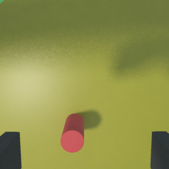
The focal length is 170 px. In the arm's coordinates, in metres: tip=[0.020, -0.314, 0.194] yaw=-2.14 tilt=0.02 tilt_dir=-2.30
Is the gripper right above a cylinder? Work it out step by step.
Cylinder: at (73, 134)
Going straight down, the gripper lands at: (84, 87)
Gap right in the picture ≈ -0.017 m
Gap up in the picture ≈ -0.057 m
Picture right, in the arm's axes = (cos(yaw), sin(yaw)) = (cos(-2.14), sin(-2.14)) = (-0.539, -0.842)
Picture up, in the arm's axes = (-sin(yaw), cos(yaw)) = (0.842, -0.539)
Move = gap right × picture right + gap up × picture up = -0.017 × (-0.539, -0.842) + (-0.057) × (0.842, -0.539) = (-0.039, 0.045) m
Goal = tip + move = (0.020, -0.314) + (-0.039, 0.045) = (-0.019, -0.269) m
Length of the move = √((-0.039)² + 0.045²) = 0.060 m
Lined up (within 0.02 m)? 0.060 ≥ 0.02, so no
